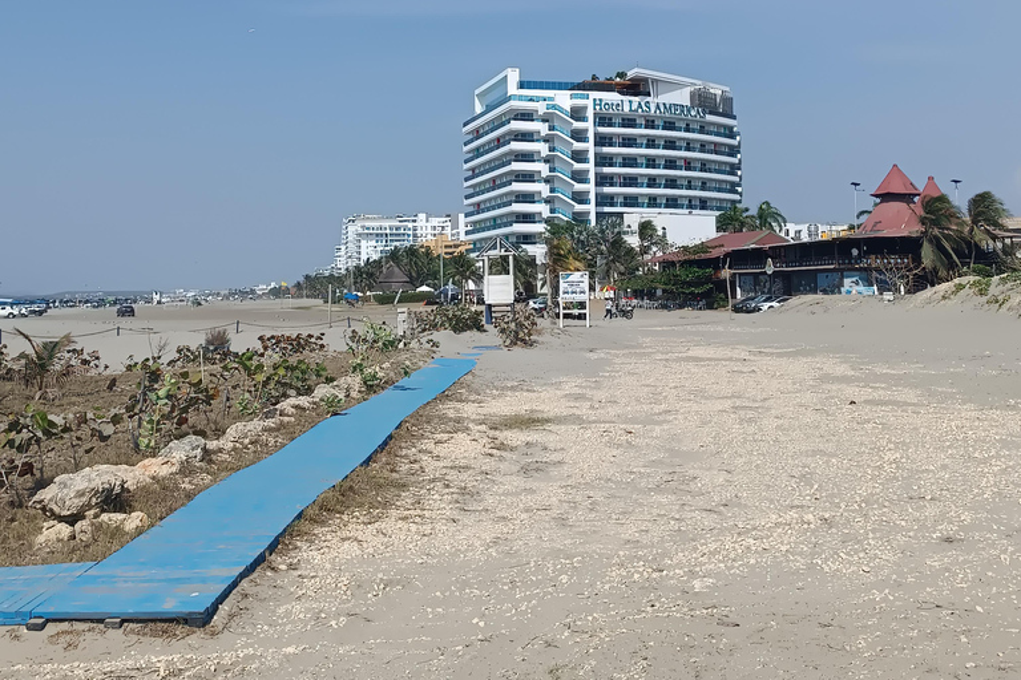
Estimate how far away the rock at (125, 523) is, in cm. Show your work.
Endpoints: (94, 522), (148, 518)
Physical size ≈ 38.1 cm
Size in pixels = √((148 − 94)² + (522 − 518)²) = 54 px
Focal length ≈ 1000 px
Distance = focal length × physical size / size in pixels = 1000 × 38.1 / 54 = 705.6 cm
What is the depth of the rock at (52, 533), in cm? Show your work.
Endpoints: (33, 542), (74, 528)
Physical size ≈ 29.0 cm
Size in pixels = √((74 − 33)² + (542 − 528)²) = 43 px
Distance = focal length × physical size / size in pixels = 1000 × 29.0 / 43 = 674.4 cm
